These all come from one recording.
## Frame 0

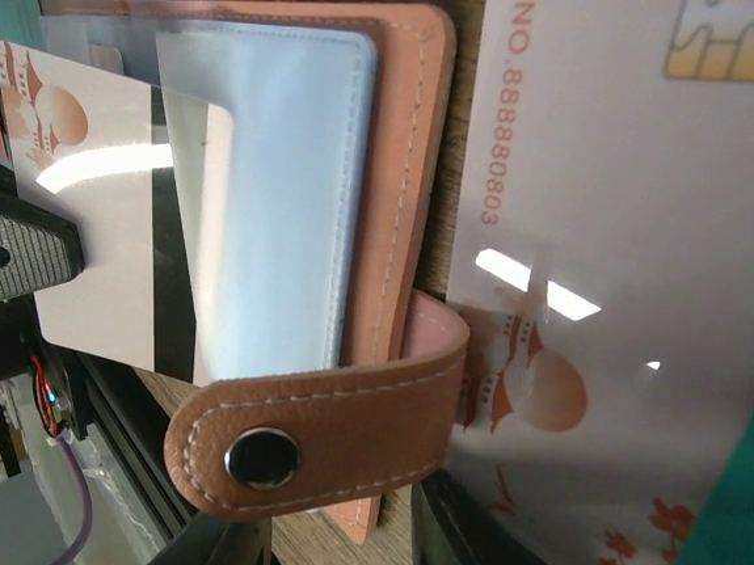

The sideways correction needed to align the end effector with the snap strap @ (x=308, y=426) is 0.4 cm left.
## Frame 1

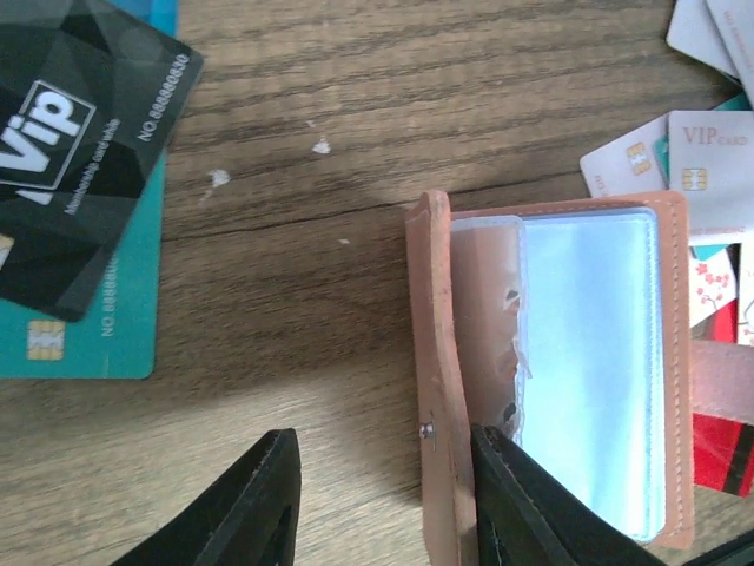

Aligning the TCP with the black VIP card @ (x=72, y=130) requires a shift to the left.
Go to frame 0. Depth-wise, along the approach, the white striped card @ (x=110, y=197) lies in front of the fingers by 5.2 cm.
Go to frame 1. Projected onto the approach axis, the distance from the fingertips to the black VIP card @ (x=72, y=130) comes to 6.0 cm.
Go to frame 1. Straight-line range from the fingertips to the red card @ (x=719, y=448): 18.9 cm.
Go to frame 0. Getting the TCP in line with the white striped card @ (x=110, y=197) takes 5.6 cm left and 4.5 cm up.
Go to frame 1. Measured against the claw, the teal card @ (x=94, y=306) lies left.
